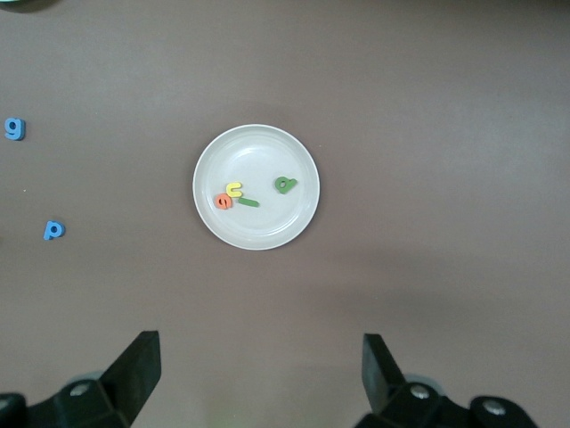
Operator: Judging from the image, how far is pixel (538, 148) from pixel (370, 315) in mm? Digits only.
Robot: 401
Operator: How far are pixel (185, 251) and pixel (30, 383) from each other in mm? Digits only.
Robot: 379
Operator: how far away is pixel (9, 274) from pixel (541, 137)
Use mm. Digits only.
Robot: 925
